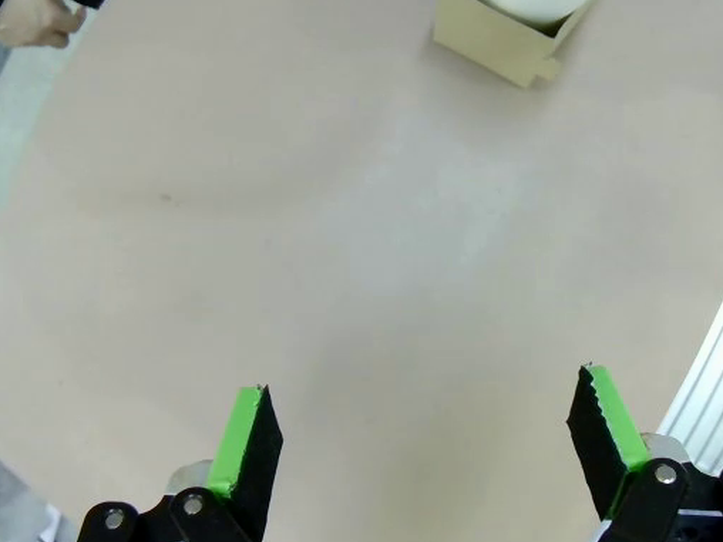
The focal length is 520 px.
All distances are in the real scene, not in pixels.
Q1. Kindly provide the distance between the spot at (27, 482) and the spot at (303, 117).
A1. That's roughly 17.3 inches.

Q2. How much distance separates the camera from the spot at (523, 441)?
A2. It's about 14.4 inches away.

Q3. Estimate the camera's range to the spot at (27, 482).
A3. It's about 16.1 inches away.

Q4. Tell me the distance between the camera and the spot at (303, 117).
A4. Its depth is about 14.9 inches.

